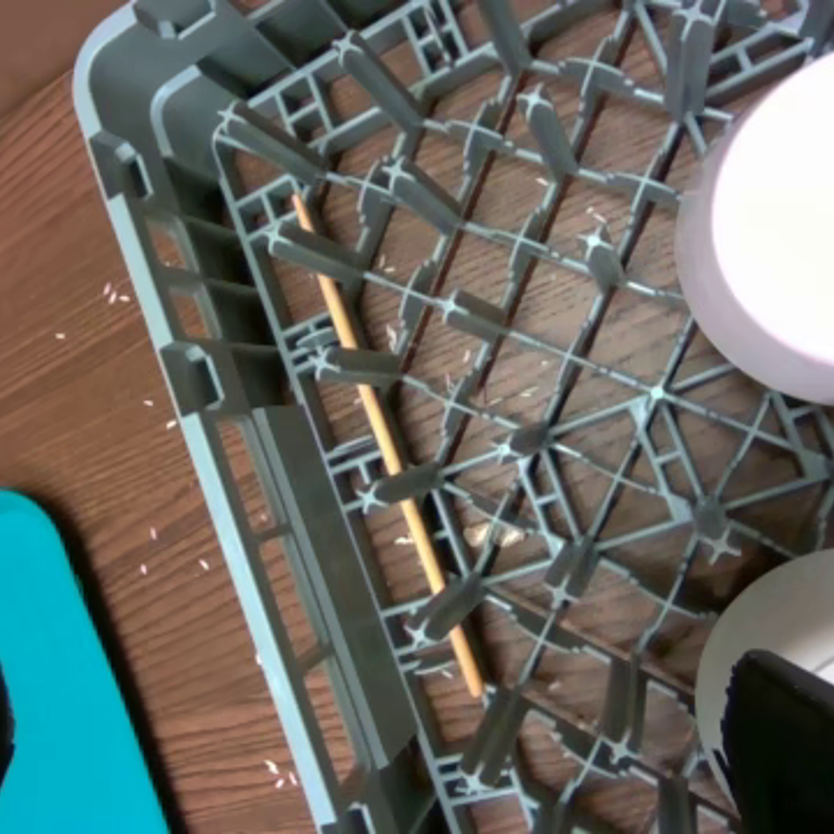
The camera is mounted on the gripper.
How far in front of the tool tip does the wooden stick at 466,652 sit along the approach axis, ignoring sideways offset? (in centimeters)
roughly 18.1 cm
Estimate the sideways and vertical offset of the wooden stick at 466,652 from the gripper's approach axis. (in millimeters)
right by 43 mm, down by 157 mm
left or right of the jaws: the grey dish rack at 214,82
left
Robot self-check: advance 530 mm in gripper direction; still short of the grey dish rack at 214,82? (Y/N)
N
